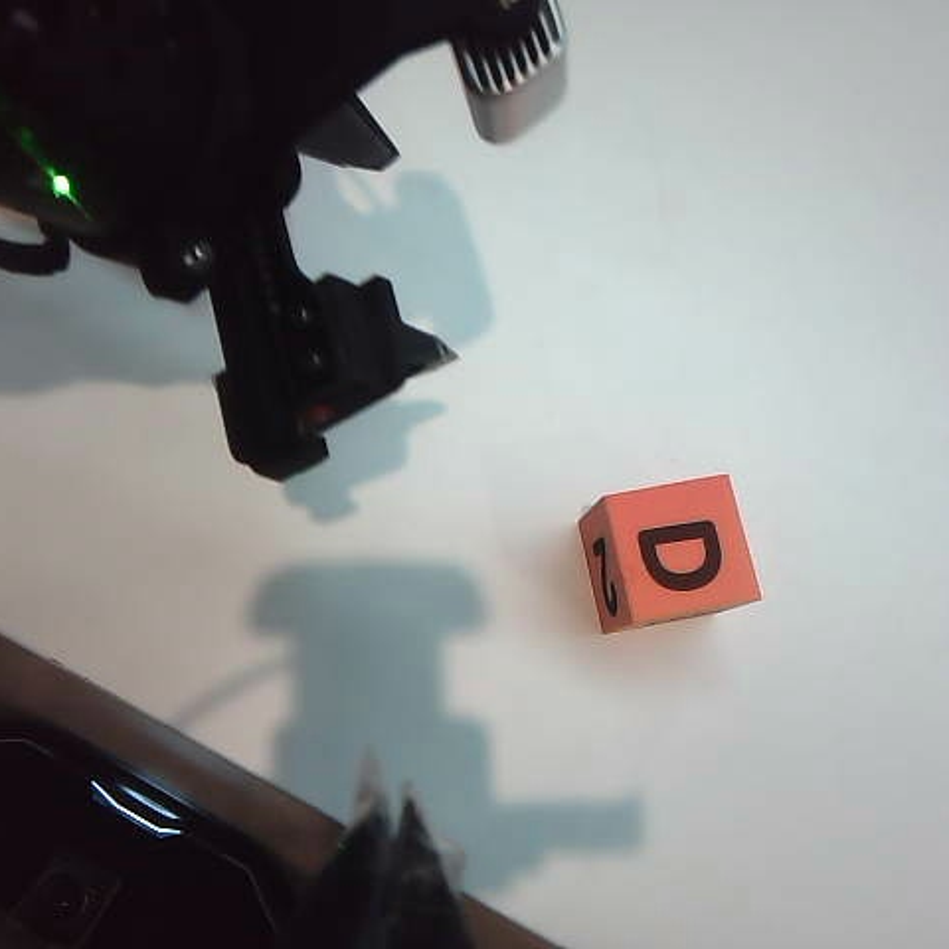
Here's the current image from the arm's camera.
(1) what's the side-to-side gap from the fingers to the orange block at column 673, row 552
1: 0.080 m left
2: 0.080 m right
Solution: 2: 0.080 m right
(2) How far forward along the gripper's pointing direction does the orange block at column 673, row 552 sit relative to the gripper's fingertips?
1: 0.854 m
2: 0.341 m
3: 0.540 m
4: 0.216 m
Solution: 4: 0.216 m
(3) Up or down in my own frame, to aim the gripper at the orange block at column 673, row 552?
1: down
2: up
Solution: 1: down
